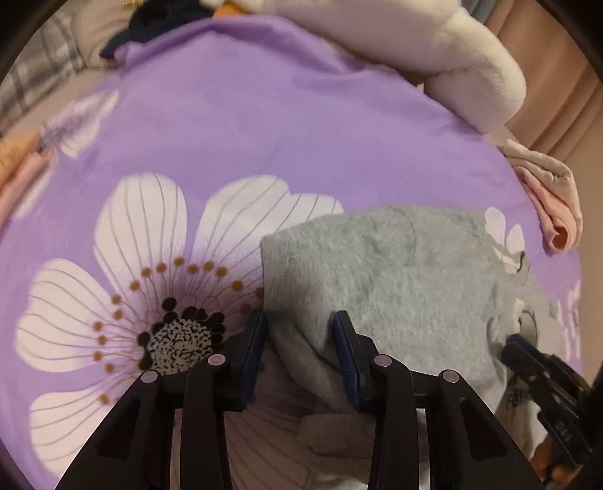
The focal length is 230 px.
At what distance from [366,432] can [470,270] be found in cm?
17.9

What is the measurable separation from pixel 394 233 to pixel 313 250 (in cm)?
6.5

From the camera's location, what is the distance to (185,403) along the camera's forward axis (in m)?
0.054

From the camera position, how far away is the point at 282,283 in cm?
12.7

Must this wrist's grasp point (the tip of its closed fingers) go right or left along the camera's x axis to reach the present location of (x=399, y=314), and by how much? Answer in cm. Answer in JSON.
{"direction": "right", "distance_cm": 6.5}

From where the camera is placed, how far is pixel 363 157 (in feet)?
0.668

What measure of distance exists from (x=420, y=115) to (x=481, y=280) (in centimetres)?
21.6

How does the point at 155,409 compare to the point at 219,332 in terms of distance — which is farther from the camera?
the point at 219,332

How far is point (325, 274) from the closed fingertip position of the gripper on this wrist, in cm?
2.9

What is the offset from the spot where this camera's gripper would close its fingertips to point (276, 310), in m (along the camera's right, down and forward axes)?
(-0.012, -0.007, -0.010)

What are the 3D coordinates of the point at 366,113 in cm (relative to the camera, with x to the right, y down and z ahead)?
(7.9, -17.1, 22.8)

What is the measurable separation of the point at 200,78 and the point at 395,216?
22.8 centimetres

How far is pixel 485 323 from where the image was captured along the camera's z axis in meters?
0.152

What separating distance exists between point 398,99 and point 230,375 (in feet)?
1.064

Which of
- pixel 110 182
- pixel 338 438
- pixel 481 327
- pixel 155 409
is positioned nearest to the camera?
pixel 155 409

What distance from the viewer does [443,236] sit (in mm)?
188

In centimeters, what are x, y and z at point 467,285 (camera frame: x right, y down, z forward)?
(15.2, 2.6, 16.9)

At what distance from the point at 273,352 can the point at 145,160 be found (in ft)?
0.542

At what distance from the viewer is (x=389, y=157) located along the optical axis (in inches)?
8.48

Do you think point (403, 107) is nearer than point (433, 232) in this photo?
No

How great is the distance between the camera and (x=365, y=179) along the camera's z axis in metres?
0.191

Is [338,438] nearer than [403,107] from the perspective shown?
Yes

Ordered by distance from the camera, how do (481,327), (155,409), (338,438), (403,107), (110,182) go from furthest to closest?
(403,107), (481,327), (110,182), (338,438), (155,409)

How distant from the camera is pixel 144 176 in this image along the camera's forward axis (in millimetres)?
134

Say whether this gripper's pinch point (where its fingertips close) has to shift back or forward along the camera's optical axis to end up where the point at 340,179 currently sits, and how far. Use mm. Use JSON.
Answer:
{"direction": "forward", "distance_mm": 52}

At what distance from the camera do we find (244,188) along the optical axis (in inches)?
6.01

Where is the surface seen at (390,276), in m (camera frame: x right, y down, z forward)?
(0.061, 0.012, 0.148)
